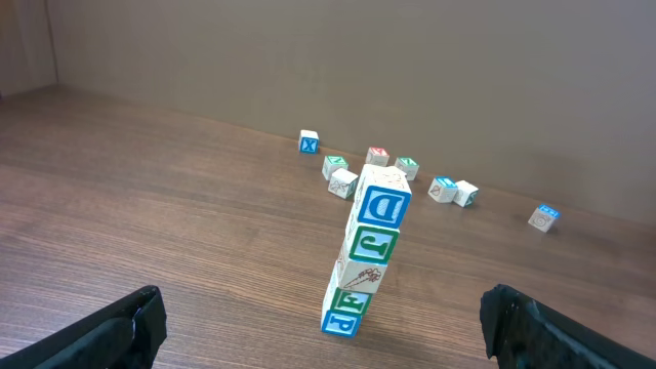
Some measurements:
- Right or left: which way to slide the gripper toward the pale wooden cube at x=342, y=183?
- right
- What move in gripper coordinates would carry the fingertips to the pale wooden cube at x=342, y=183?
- right 2.0 cm; down 13.3 cm; forward 35.3 cm
